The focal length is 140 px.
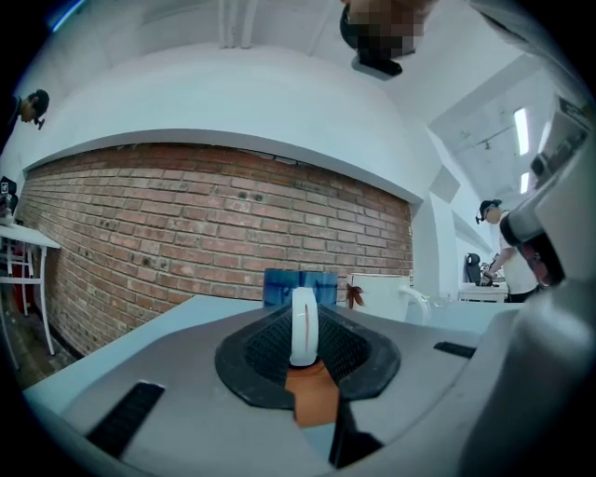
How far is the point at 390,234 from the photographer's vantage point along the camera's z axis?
2.617 ft

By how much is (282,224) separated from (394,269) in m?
0.720

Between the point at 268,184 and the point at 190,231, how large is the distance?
0.395 meters

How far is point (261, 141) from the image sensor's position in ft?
1.729

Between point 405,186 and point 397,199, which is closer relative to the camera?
point 405,186

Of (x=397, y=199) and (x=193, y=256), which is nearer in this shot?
(x=193, y=256)

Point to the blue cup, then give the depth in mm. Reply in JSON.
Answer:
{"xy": [301, 281], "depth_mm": 118}

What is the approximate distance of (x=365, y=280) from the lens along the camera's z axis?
14.2 centimetres

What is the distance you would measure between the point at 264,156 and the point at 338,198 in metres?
0.436

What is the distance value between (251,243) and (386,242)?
0.755 metres

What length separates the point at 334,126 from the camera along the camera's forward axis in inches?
25.17

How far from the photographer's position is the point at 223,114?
472 mm

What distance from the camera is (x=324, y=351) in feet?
0.282

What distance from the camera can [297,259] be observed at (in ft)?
1.973

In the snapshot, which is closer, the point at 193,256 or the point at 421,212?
the point at 193,256

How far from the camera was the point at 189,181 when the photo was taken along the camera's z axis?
0.515 meters

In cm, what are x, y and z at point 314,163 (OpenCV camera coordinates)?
(6.9, -36.4, 64.7)

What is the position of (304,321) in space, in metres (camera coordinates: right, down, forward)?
(0.003, 0.064, 0.097)

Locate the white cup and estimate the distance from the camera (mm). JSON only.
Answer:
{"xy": [382, 293], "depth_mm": 130}
